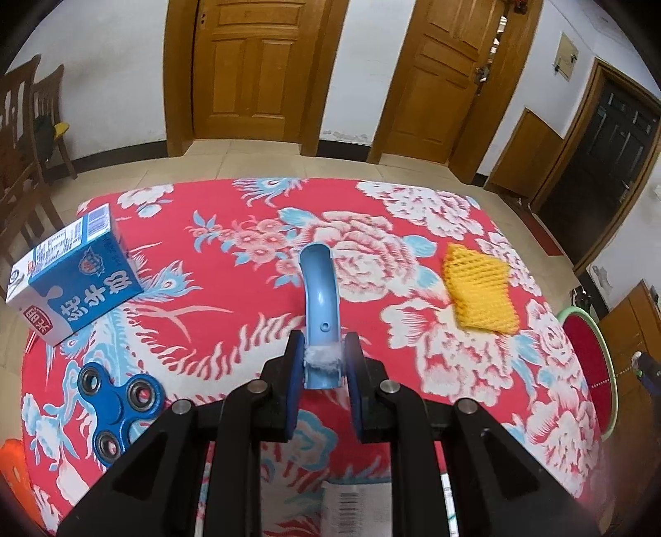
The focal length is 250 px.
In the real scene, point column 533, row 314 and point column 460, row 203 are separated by 19.7 cm, point to point.
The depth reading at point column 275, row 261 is 20.1 cm.
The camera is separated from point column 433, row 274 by 22.5 cm.
